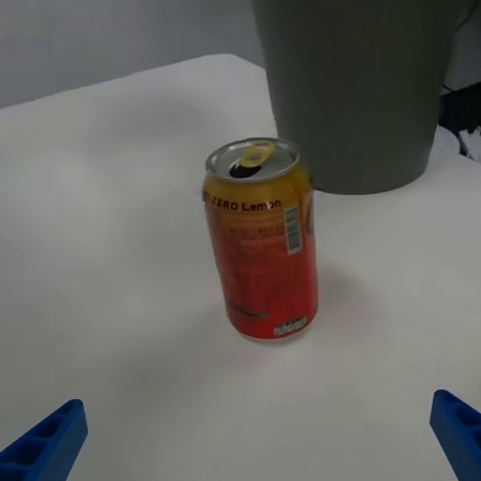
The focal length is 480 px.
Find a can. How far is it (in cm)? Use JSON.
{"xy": [261, 239], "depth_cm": 26.5}
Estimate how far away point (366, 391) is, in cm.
28.6
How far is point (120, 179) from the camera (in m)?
0.558
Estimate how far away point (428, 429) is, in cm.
26.1
